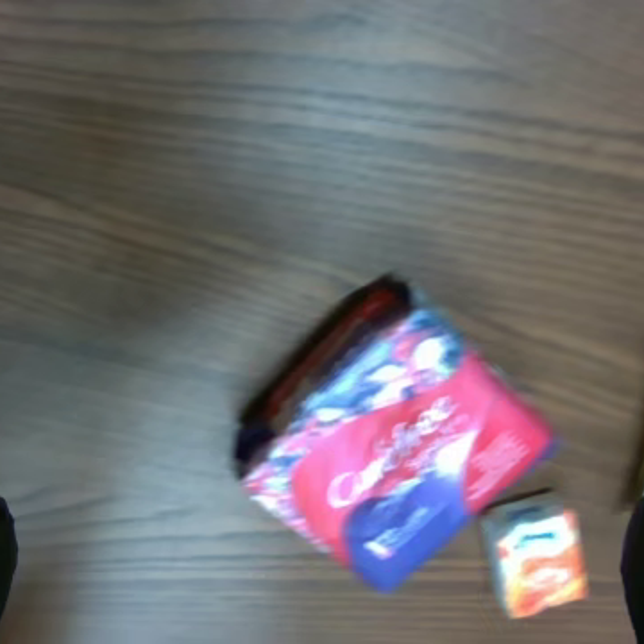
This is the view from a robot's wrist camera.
**Question:** Hey, is the packet @ (390, 432) within 3.1in of your fingertips right now? Reply YES or NO.
**Answer:** NO.

